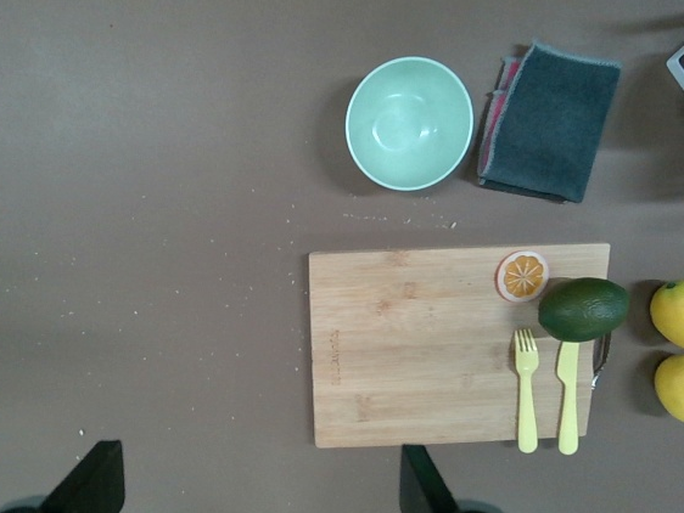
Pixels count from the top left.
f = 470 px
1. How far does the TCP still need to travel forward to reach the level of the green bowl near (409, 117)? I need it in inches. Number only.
13.2
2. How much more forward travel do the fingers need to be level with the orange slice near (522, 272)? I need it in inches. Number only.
13.8
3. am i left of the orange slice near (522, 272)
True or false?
True
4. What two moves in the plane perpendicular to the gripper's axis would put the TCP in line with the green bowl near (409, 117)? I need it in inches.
5.0 right, 7.5 up
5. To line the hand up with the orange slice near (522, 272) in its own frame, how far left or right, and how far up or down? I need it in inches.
10.2 right, 1.2 up
